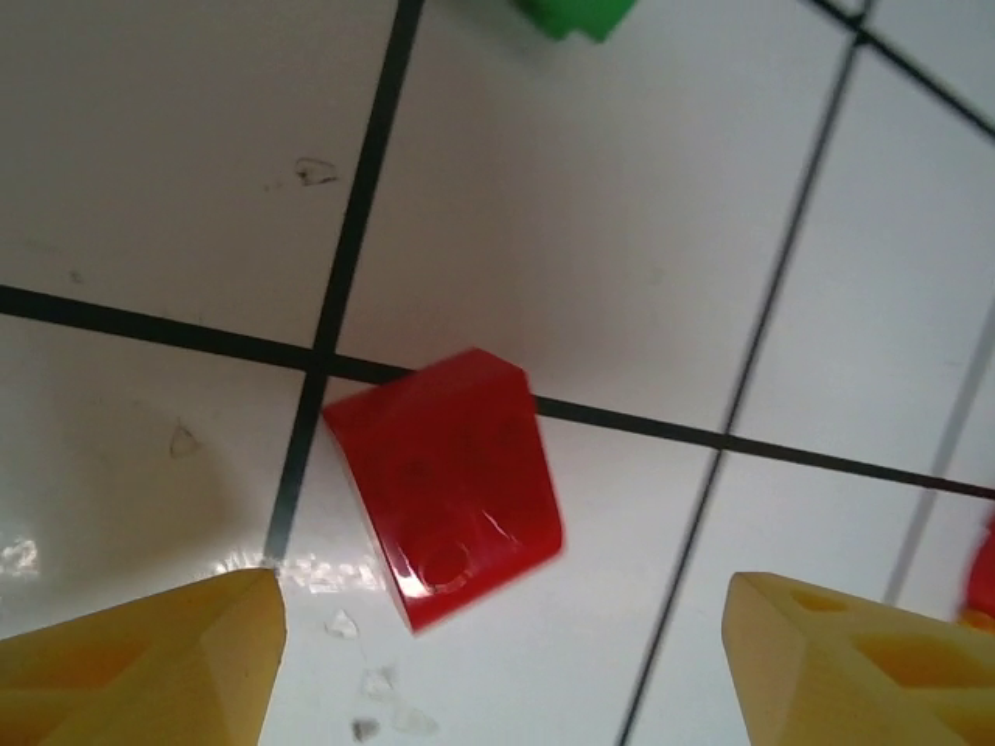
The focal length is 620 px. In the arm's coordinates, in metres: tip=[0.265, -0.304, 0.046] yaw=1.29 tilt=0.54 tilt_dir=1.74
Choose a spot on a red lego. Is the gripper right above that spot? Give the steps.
Red lego: at (446, 485)
Spot straight below the gripper: (472, 567)
Error right in the picture ≈ -0.004 m
Error up in the picture ≈ 0.015 m
Picture right, in the arm's axes = (cos(yaw), sin(yaw)) = (cos(1.29), sin(1.29)) = (0.277, 0.961)
Picture up, in the arm's axes = (-sin(yaw), cos(yaw)) = (-0.961, 0.277)
Move = error right * picture right + error up * picture up = -0.004 * (0.277, 0.961) + 0.015 * (-0.961, 0.277) = (-0.016, 0.000) m
Goal = tip + move = (0.265, -0.304) + (-0.016, 0.000) = (0.249, -0.304) m
Length of the move = sqrt((-0.016)^2 + 0.000^2) = 0.016 m
Lined up (within 0.02 m)? 0.016 < 0.02, so yes
